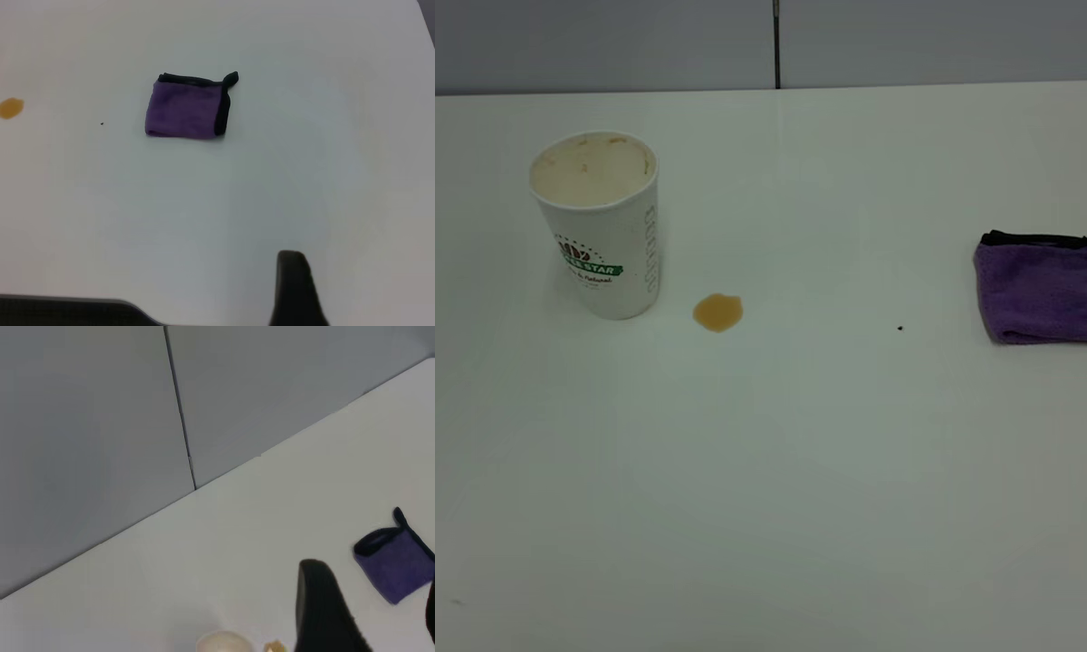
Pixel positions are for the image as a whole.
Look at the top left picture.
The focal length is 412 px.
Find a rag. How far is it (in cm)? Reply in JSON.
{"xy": [185, 108], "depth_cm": 57.6}
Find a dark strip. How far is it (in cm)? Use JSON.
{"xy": [68, 308], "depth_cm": 44.9}
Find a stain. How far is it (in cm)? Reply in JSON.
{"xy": [11, 107], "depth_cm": 60.0}
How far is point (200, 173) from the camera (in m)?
0.536
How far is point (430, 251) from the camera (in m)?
0.469
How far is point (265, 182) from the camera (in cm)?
52.3
